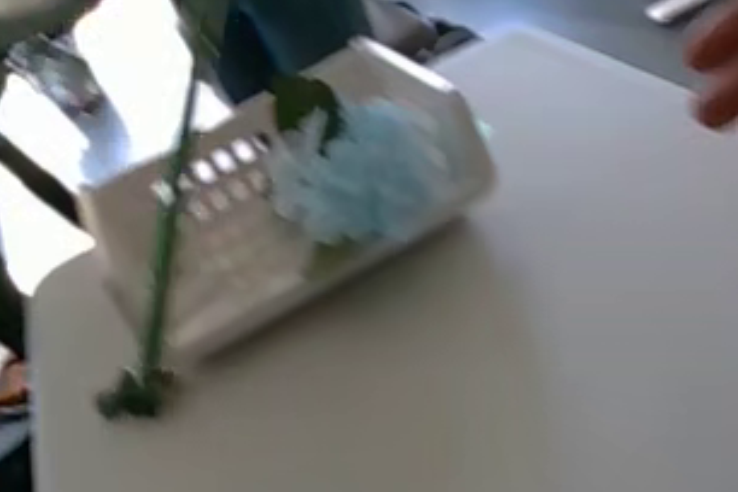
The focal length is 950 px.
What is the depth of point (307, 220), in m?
0.825
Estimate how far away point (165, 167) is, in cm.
106.8
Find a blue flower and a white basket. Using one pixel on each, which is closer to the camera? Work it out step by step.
Blue flower: at (379, 167), depth ~ 82.7 cm
White basket: at (235, 264), depth ~ 99.7 cm
Depths: 82.7 < 99.7
Closer: blue flower
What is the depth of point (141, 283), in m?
1.007
